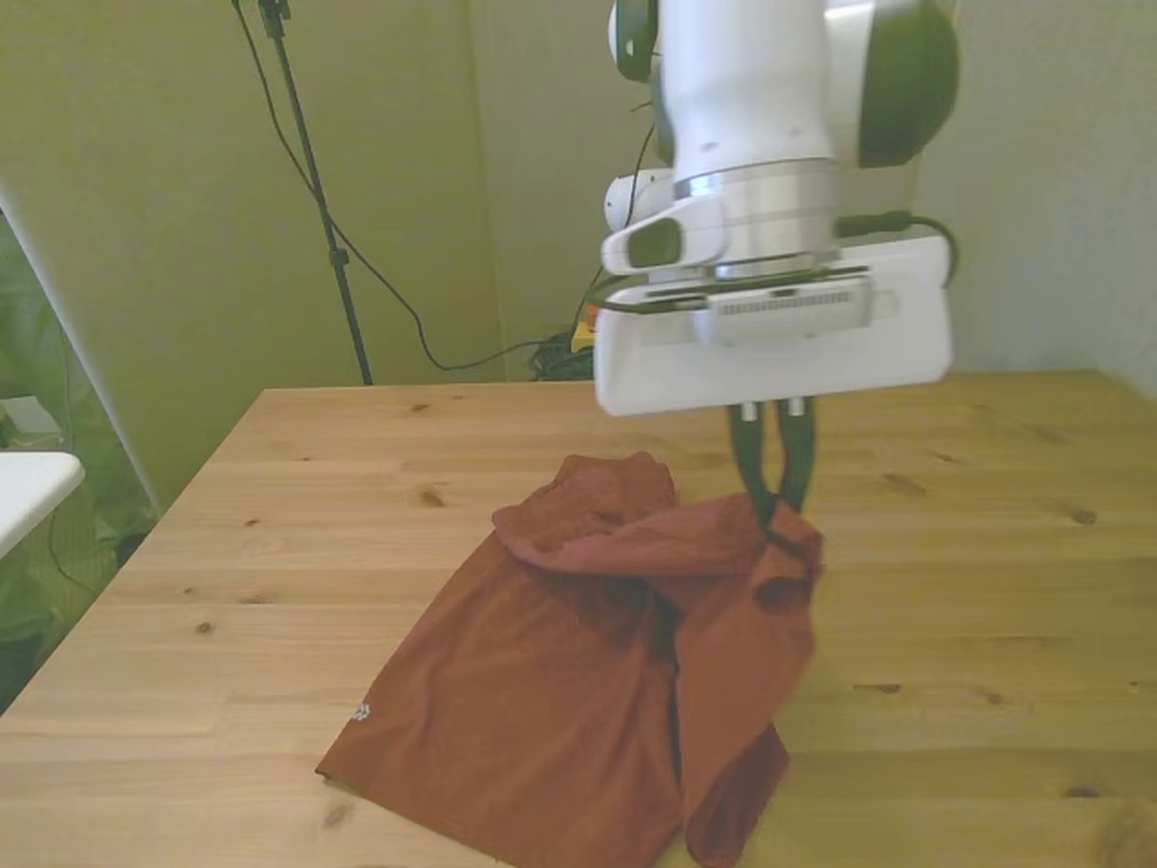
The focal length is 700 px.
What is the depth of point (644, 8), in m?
0.721
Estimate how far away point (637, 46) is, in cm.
74.8
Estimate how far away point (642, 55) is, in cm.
75.6
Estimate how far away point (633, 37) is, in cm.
74.2
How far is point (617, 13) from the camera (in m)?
0.742
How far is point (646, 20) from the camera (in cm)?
73.4
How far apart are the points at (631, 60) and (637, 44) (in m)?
0.021
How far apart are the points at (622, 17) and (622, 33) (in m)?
0.015
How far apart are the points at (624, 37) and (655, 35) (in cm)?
3.2
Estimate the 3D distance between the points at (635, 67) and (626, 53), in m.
0.019
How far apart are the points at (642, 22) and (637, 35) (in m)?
0.017
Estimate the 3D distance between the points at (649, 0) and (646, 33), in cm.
2.9
